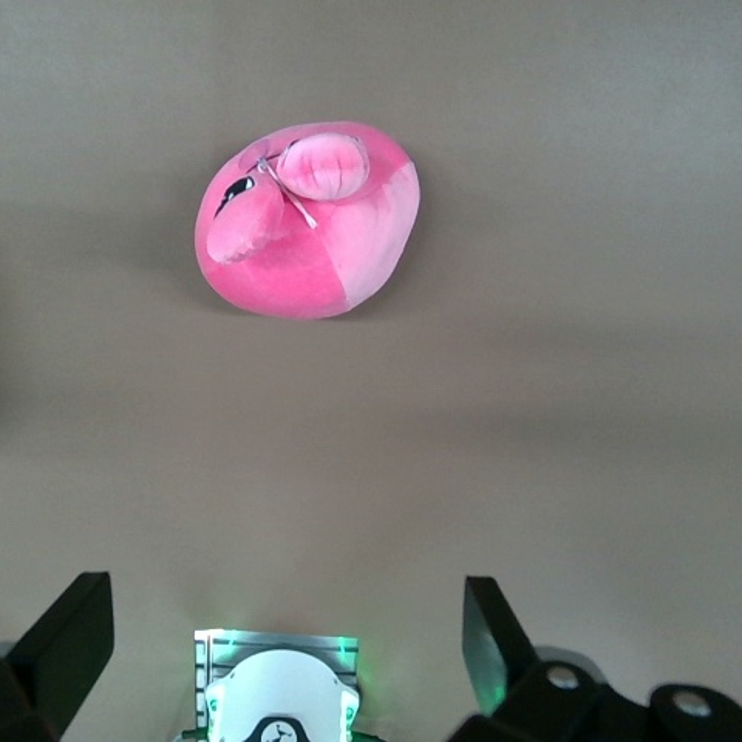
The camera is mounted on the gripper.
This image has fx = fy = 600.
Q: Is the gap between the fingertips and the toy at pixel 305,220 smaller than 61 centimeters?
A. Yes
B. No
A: A
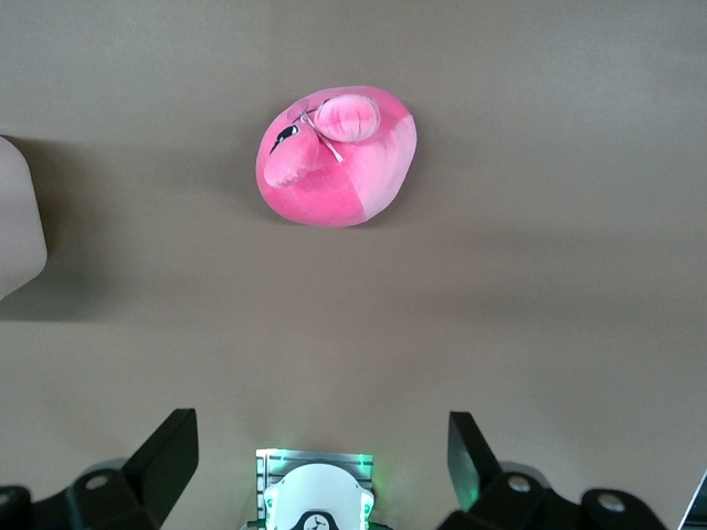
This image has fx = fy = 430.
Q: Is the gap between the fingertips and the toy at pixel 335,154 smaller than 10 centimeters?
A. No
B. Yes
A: A
